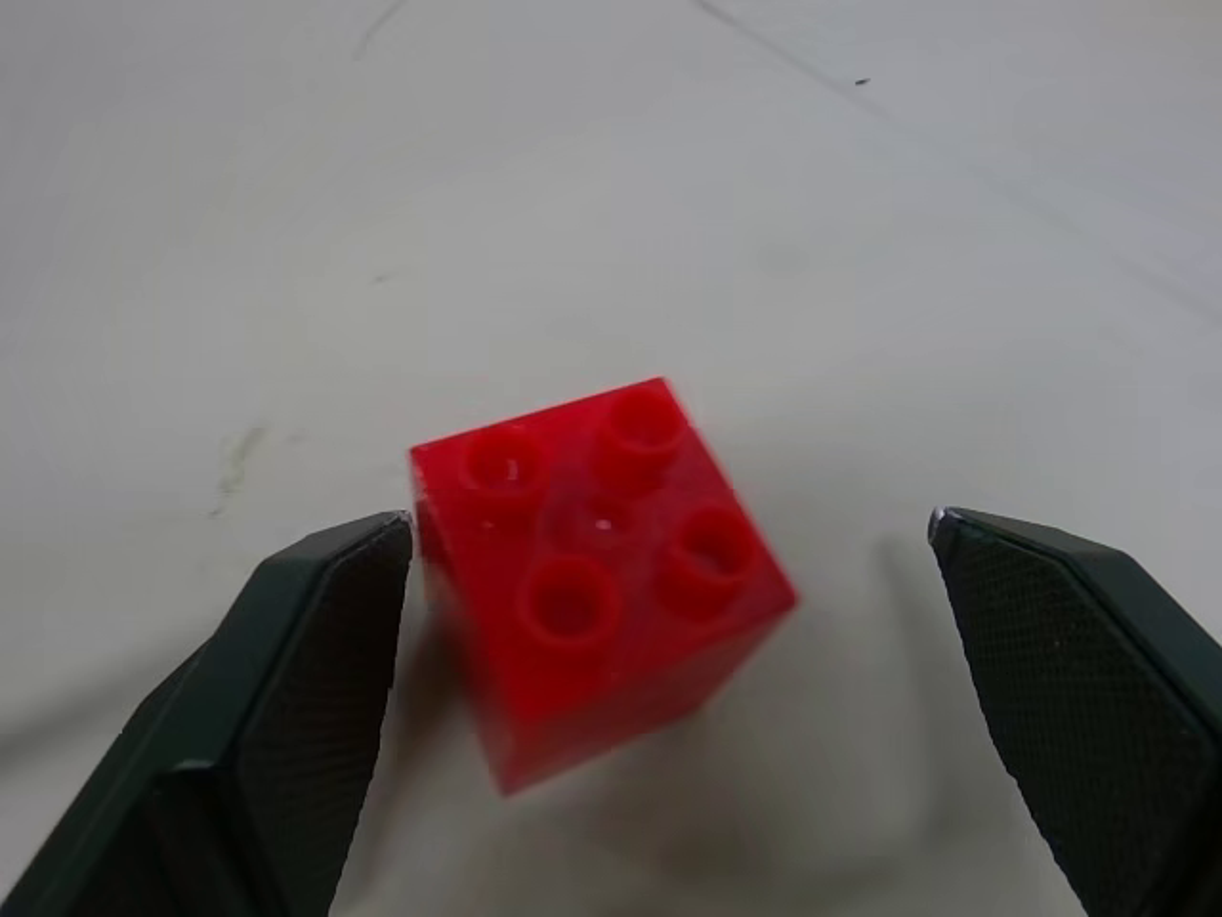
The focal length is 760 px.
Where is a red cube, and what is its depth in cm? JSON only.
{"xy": [604, 572], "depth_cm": 7.6}
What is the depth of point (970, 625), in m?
0.091
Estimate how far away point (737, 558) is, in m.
0.082
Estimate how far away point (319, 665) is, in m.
0.068
